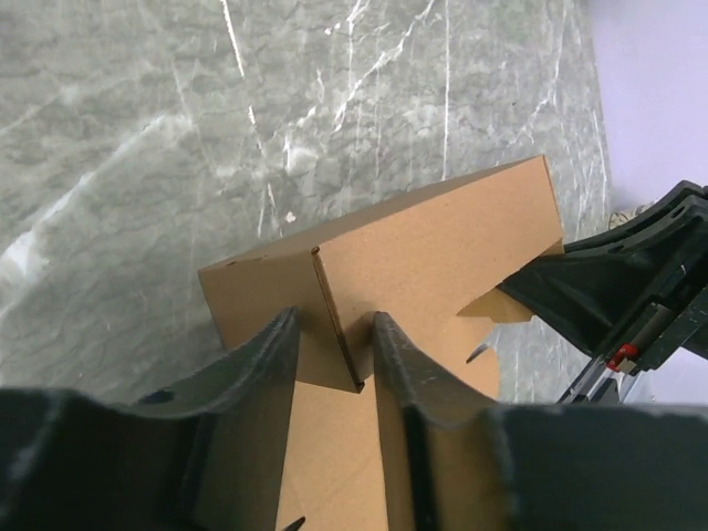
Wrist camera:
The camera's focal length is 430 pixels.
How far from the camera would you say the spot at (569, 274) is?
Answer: approx. 10 inches
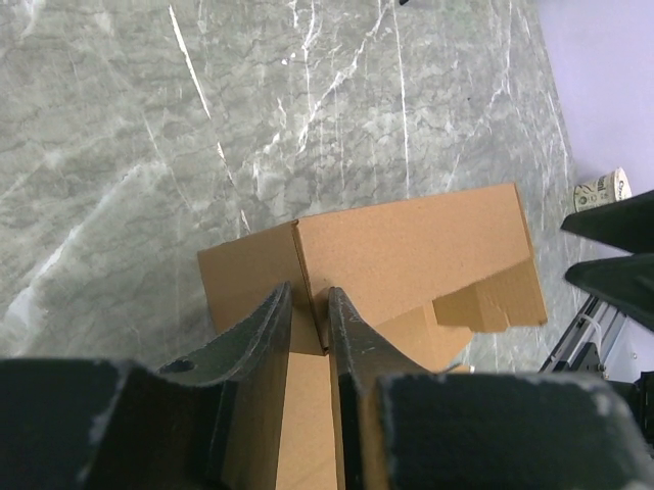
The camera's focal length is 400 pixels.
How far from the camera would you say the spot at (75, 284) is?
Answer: approx. 7 inches
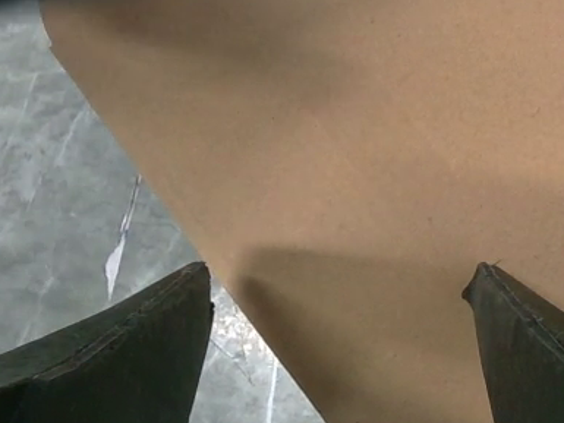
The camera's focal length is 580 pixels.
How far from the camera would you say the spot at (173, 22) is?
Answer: approx. 7 inches
